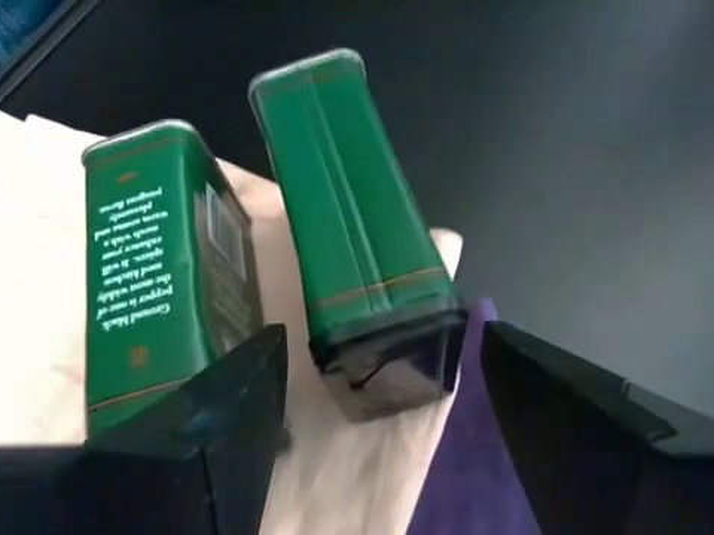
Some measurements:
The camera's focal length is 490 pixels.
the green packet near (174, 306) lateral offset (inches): left by 2
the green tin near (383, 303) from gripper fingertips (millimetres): 19
